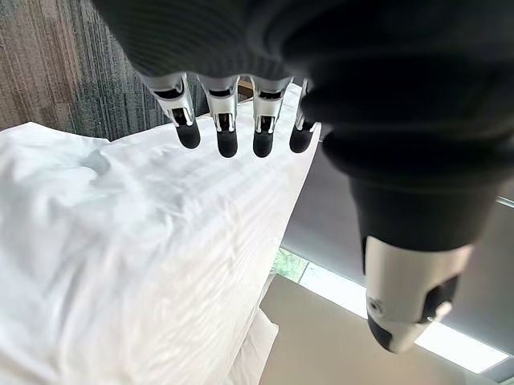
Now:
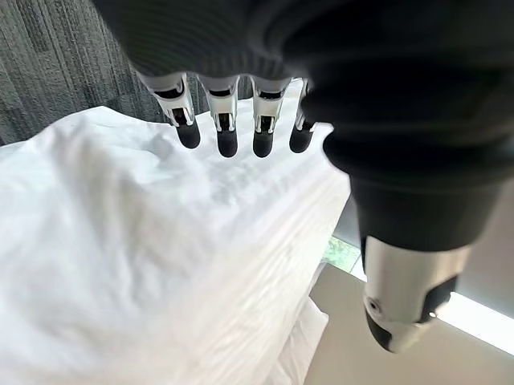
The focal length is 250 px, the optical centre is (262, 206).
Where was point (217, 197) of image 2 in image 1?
[152, 216]
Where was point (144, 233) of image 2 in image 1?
[71, 253]
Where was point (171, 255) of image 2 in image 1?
[100, 274]
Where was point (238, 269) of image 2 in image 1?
[172, 285]
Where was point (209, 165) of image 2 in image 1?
[146, 184]
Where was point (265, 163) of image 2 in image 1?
[204, 182]
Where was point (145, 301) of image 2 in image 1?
[70, 323]
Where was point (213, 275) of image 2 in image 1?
[144, 293]
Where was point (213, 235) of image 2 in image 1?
[146, 253]
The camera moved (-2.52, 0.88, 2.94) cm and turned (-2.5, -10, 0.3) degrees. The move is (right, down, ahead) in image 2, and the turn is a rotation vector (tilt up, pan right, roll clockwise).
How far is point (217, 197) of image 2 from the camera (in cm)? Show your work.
Same point in image 1: (152, 216)
Lens distortion: small
Without the rotation = (152, 216) rotated by (2.5, 10, -0.3) degrees = (201, 205)
Disparity in x = 201 − 217 = -16 px
Pixels from centre = 201 − 262 = -61 px
Depth = (focal length × move right − pixels from centre × move ahead) ÷ disparity = (250 × (-2.52) − (-61) × 2.94) ÷ (-16) = (-630 − (-179.34)) ÷ (-16) = -450.66 ÷ (-16) = 28.2 cm
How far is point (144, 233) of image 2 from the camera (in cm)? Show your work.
Same point in image 1: (71, 253)
Lens distortion: small
Without the rotation = (71, 253) rotated by (2.5, 10, -0.3) degrees = (134, 238)
Disparity in x = 134 − 144 = -10 px
Pixels from centre = 134 − 262 = -128 px
Depth = (focal length × move right − pixels from centre × move ahead) ÷ disparity = (250 × (-2.52) − (-128) × 2.94) ÷ (-10) = (-630 − (-376.32)) ÷ (-10) = -253.68 ÷ (-10) = 25.4 cm
